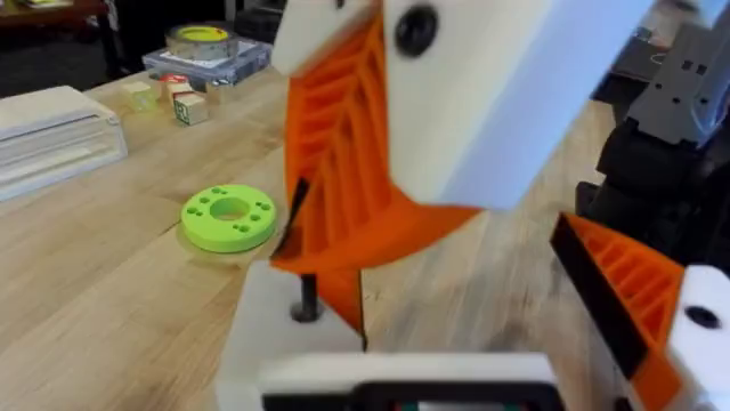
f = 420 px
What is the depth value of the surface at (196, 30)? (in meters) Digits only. 0.708
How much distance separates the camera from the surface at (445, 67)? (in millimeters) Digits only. 88
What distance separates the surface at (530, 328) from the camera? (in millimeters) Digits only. 361
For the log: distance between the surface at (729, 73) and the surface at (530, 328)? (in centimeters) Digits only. 26.8
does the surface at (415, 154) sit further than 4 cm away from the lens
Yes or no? Yes.
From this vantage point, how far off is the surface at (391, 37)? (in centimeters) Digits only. 10.0
